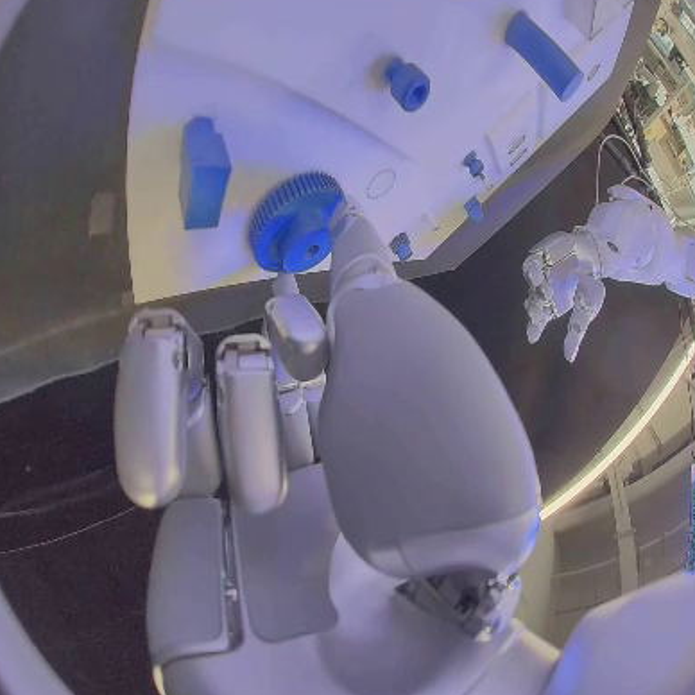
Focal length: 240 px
Does the blue block at (205, 172) appear closer to the camera than the gear at (300, 221) in this picture? Reply YES or NO. YES
Does point (162, 294) appear closer to the camera than point (421, 221) in this picture? Reply YES or NO. YES
Does point (405, 244) appear closer to the camera than point (335, 147) in this picture? Reply YES or NO. NO
Does point (210, 308) appear closer to the camera than point (443, 79) in this picture? Reply YES or NO. NO
What's the camera's distance to point (296, 102)? 7.2 centimeters
